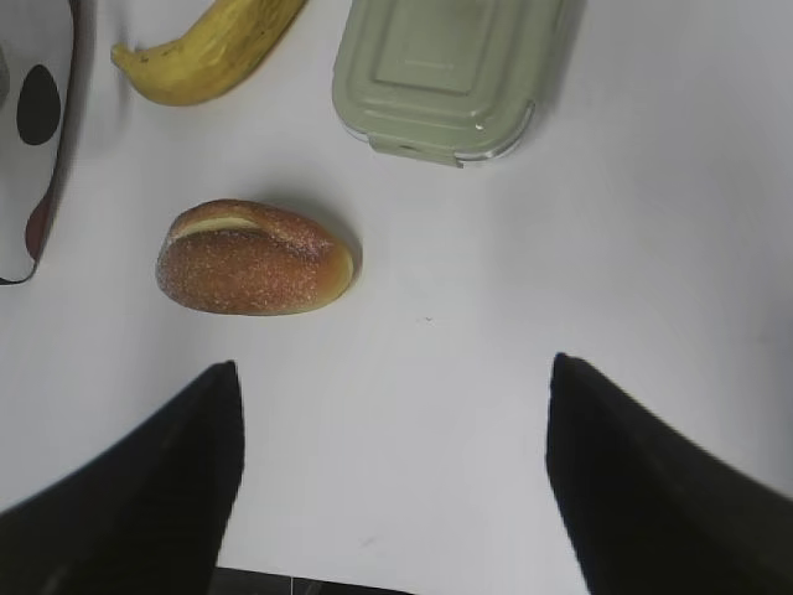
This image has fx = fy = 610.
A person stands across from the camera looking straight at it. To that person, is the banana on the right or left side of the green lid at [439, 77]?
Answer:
right
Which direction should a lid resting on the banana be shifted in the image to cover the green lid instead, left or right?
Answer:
right
